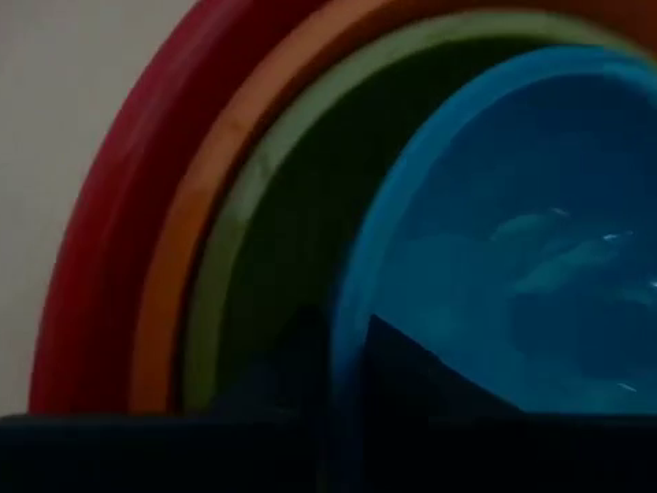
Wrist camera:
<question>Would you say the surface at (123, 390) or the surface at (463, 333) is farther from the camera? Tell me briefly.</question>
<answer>The surface at (463, 333).</answer>
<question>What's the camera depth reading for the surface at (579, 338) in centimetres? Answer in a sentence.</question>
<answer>The depth is 14.5 centimetres.</answer>
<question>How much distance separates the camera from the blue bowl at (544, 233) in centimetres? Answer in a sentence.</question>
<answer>I'd estimate 14.1 centimetres.</answer>
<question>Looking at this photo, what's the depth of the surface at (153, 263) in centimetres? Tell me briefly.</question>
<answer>Looks like 8.9 centimetres.</answer>
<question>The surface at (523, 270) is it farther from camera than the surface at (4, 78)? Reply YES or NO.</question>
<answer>NO.</answer>
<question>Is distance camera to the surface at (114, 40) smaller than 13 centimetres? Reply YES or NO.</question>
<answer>NO.</answer>
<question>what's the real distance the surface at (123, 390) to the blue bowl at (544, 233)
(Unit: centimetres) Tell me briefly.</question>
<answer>Best guess: 12.5 centimetres.</answer>
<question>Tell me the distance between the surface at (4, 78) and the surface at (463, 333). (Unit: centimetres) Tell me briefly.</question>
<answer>About 19.2 centimetres apart.</answer>
